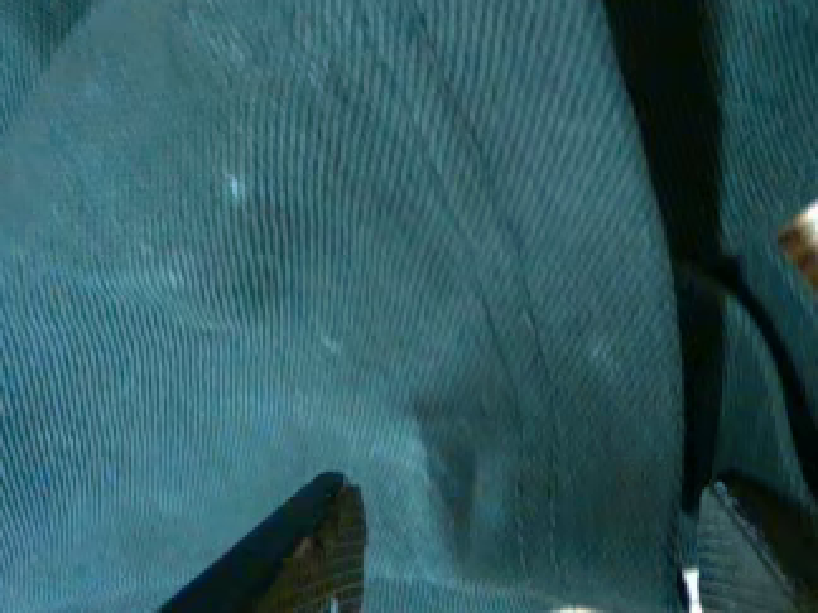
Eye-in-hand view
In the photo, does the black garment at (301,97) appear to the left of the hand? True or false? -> True.
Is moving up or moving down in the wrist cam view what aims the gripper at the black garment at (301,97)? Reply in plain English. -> In my own camera frame, to point at the black garment at (301,97) I have to go up.
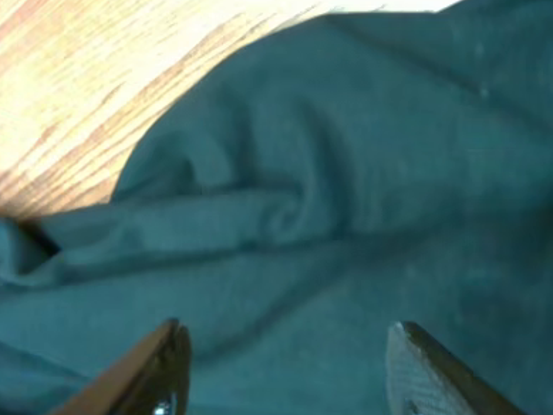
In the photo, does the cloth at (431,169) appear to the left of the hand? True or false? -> False.
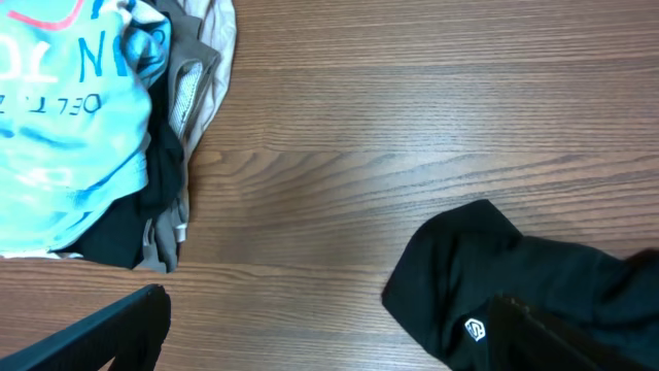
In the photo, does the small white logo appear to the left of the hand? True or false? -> False.
